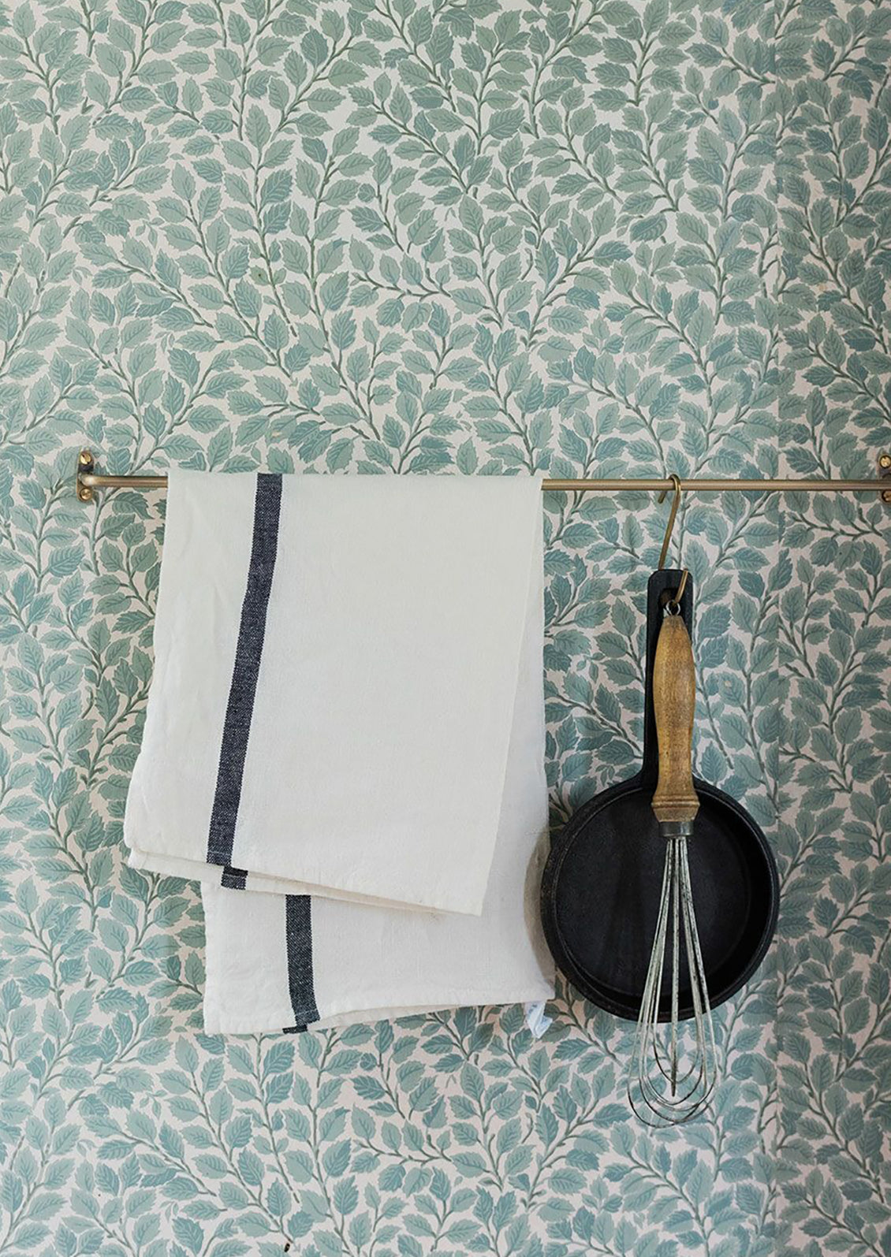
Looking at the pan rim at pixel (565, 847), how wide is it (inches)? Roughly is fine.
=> 6in
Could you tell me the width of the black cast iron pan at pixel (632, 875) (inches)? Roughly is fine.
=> 6in
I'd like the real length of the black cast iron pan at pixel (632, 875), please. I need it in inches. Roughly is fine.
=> 12in
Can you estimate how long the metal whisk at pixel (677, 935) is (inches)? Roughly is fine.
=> 14in
